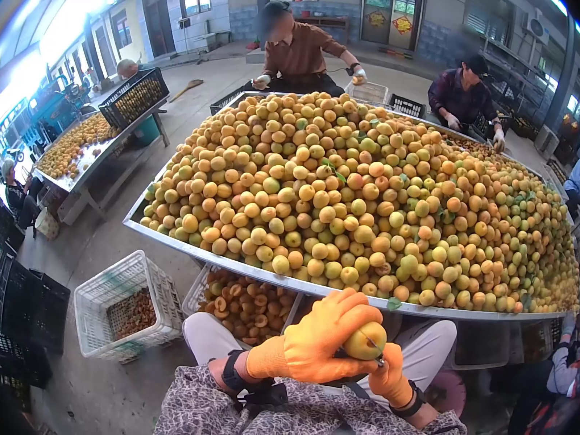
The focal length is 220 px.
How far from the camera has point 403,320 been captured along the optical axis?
1.991 ft

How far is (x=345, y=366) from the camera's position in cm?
18.2

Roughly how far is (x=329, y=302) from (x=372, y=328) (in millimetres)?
61

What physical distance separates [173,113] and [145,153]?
2.429 feet

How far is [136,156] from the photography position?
143.3 centimetres

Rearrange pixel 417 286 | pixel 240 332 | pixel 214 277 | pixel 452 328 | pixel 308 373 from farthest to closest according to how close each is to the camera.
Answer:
pixel 214 277 > pixel 240 332 > pixel 417 286 > pixel 452 328 > pixel 308 373

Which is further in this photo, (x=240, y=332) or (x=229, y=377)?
(x=240, y=332)

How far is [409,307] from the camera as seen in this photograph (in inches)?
17.84

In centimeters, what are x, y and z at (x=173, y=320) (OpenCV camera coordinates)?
(-45.6, 39.8, 71.0)

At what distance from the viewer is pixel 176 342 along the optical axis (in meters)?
0.745

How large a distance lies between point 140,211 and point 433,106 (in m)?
1.686

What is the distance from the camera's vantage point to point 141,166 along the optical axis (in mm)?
1391

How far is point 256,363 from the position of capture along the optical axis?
0.219m

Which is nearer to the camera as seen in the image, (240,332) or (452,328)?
(452,328)

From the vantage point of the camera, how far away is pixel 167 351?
0.755 metres

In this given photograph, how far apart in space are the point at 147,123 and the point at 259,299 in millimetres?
1811

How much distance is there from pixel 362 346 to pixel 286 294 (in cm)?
54.7

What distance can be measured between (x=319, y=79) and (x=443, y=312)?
143.4 centimetres

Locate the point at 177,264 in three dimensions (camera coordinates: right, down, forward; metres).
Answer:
(-0.569, 0.237, 0.998)

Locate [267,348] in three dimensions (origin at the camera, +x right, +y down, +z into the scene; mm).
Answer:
(-28, 156, 232)

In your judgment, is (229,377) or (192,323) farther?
(192,323)

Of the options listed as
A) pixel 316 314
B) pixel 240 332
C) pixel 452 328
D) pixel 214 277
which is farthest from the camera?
pixel 214 277

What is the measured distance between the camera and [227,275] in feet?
2.518
